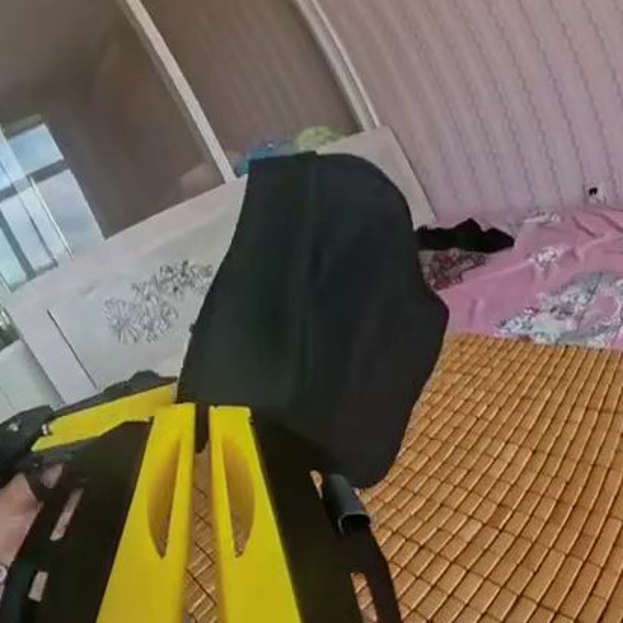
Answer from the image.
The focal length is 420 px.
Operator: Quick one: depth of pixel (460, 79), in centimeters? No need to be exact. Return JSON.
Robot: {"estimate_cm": 154}
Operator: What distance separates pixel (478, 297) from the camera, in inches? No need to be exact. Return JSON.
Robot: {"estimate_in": 42}
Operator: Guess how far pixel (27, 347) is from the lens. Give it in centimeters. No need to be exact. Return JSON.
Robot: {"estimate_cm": 105}
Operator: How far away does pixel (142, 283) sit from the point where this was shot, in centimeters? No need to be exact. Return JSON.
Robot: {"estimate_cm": 123}
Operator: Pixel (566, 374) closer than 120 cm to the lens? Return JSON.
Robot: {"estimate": true}
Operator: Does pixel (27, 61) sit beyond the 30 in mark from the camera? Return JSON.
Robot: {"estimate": true}
